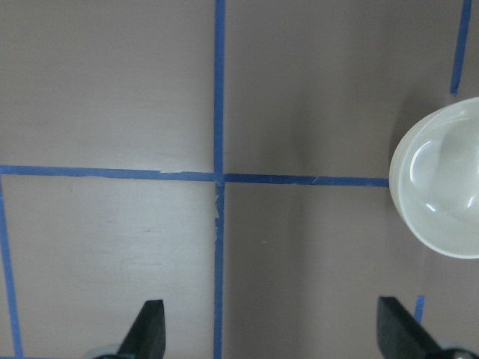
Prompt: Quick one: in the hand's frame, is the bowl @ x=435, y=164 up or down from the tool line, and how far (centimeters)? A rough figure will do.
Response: up by 5 centimeters

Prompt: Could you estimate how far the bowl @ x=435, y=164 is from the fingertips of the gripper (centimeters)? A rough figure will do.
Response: 37 centimeters

